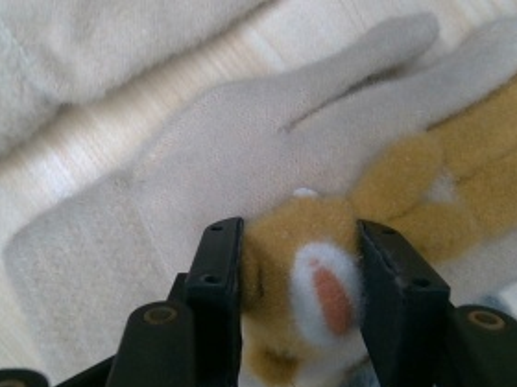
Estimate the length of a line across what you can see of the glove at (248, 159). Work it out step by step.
Actual span ≈ 14.7 cm
Endpoints: (26, 313), (437, 30)
Span in pixels = √((437 − 26)² + (313 − 30)²) = 499 px
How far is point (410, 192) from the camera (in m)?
0.092
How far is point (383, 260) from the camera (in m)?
0.076
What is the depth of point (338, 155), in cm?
9.6
